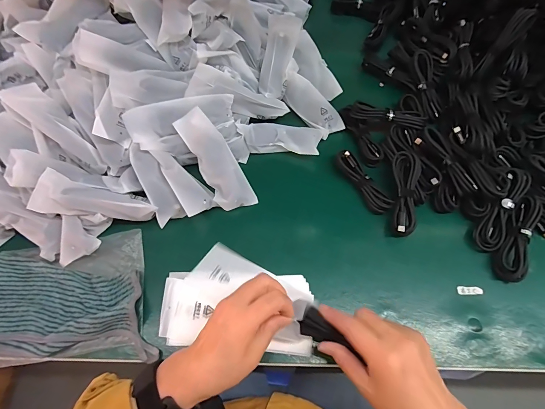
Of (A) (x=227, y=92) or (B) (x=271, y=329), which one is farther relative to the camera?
(A) (x=227, y=92)

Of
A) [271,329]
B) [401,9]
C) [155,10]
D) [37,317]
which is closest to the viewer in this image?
[271,329]

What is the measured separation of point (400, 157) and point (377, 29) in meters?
0.281

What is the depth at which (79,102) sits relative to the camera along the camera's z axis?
1.374ft

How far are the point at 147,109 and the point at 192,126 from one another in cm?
6.8

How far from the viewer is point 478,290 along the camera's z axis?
37.6cm

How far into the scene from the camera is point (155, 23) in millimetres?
446

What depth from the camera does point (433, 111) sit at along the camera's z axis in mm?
475

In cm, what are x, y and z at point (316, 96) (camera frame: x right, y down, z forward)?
(6.7, -16.7, 47.2)

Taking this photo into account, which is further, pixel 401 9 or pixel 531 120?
pixel 401 9

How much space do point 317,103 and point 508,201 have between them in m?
0.288

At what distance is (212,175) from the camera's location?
1.392ft

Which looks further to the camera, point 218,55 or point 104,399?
point 218,55

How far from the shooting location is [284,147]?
468mm

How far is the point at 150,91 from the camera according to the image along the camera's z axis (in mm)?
423

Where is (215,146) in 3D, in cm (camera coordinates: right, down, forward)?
(-8.0, -8.2, 42.4)

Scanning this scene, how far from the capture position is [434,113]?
0.475 m

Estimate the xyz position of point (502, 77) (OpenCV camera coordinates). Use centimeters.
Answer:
(33.3, -18.4, 44.6)

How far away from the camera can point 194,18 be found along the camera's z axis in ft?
1.420

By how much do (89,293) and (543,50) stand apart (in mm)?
722

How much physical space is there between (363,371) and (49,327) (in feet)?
1.207

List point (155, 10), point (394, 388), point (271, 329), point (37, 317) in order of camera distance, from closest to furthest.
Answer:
1. point (394, 388)
2. point (271, 329)
3. point (37, 317)
4. point (155, 10)

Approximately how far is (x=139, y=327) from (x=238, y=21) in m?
0.462
